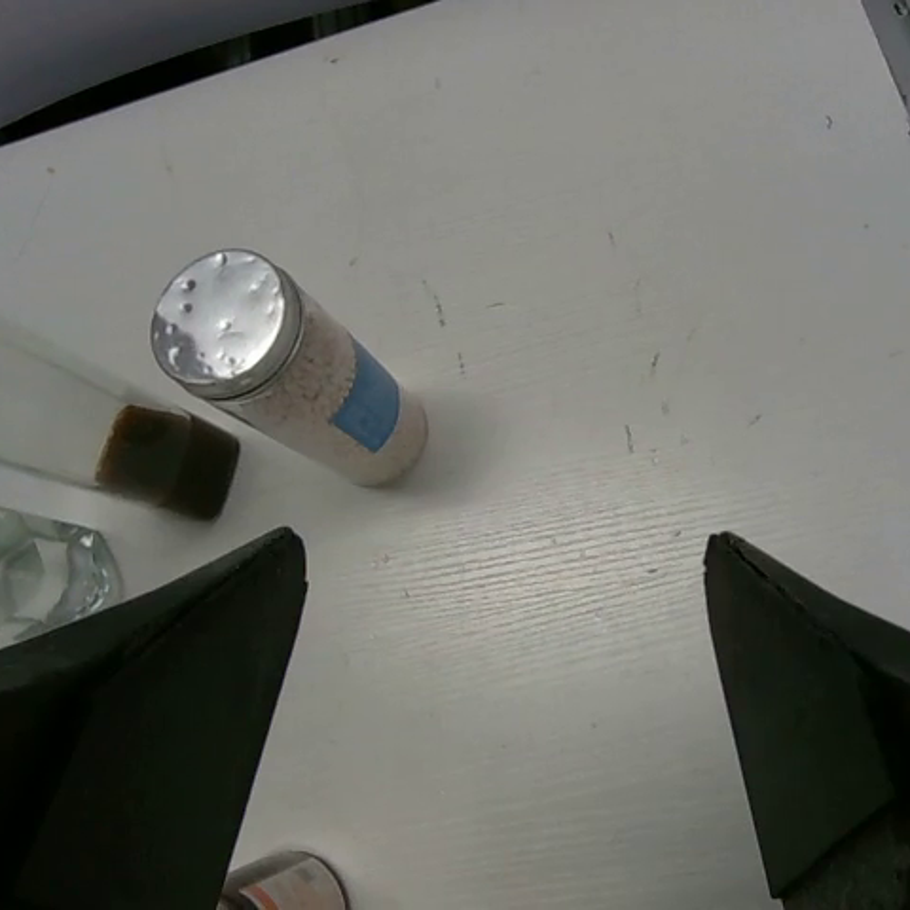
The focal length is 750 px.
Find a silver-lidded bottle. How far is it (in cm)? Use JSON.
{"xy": [241, 336], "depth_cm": 27.0}
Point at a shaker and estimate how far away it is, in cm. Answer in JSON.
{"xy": [18, 402], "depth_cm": 29.6}
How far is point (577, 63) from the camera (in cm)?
45.3
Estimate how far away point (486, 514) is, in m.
0.389
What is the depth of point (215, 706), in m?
0.107
